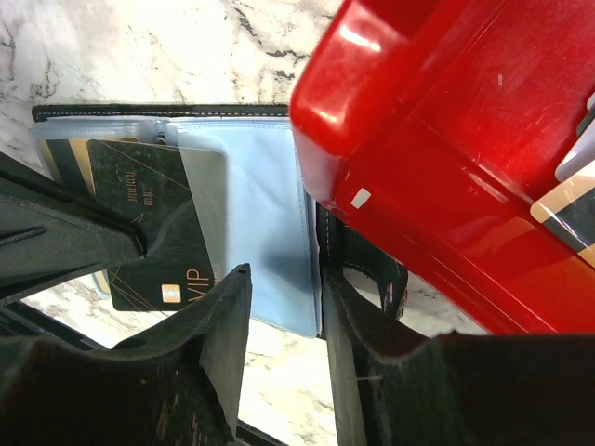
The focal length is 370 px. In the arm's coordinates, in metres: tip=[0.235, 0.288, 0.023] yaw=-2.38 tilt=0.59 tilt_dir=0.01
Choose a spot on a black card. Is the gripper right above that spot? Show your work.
Black card: pixel (139, 178)
Spot straight below the gripper: (288, 270)
Gap right in the image ≈ -0.062 m
Gap up in the image ≈ 0.036 m
Image right, in the arm's axes = (cos(yaw), sin(yaw)) = (cos(-2.38), sin(-2.38)) = (-0.724, -0.690)
Image up, in the arm's axes = (-sin(yaw), cos(yaw)) = (0.690, -0.724)
Move = gap right × image right + gap up × image up = -0.062 × (-0.724, -0.690) + 0.036 × (0.690, -0.724) = (0.070, 0.017) m
Goal = tip + move = (0.235, 0.288) + (0.070, 0.017) = (0.305, 0.305) m
Distance to move = √(0.070² + 0.017²) = 0.072 m
Lined up (within 0.02 m)? 0.072 ≥ 0.02, so no
